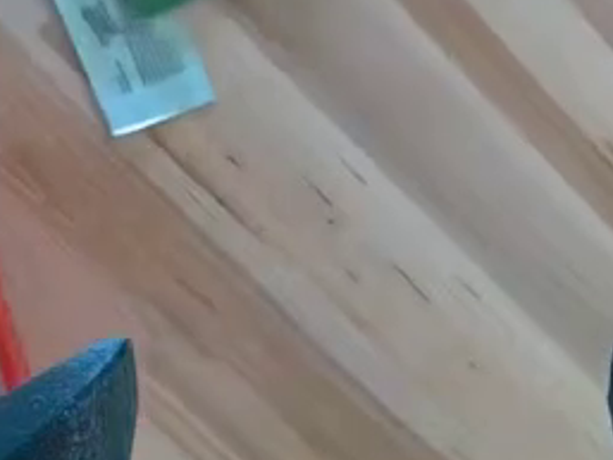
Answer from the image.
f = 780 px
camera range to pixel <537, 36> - 26.7 cm
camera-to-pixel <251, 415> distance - 27.0 cm
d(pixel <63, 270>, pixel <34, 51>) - 7.2 cm
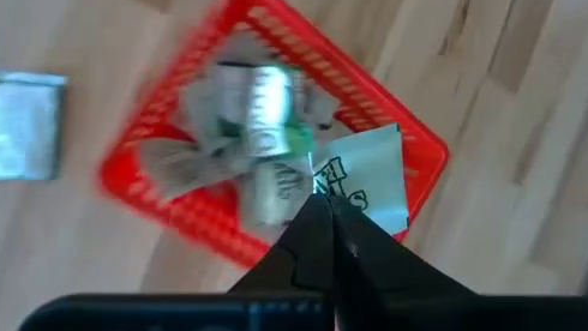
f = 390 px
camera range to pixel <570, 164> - 35.7 cm
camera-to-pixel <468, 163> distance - 30.8 cm
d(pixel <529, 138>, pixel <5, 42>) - 37.4 cm
